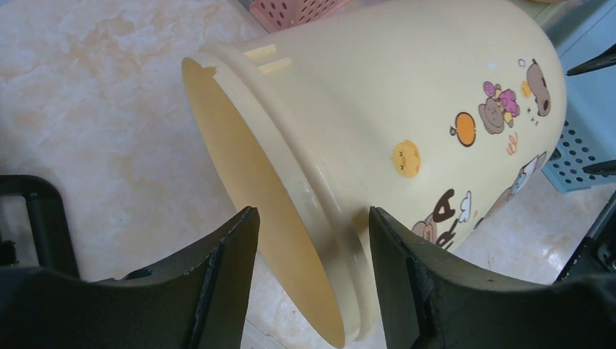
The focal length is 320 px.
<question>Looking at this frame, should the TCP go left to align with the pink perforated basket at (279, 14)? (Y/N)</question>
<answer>Y</answer>
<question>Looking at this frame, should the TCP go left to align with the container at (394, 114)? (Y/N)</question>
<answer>N</answer>
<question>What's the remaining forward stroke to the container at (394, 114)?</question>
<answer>2 inches</answer>
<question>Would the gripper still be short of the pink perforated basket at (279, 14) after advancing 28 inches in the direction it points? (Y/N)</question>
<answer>N</answer>
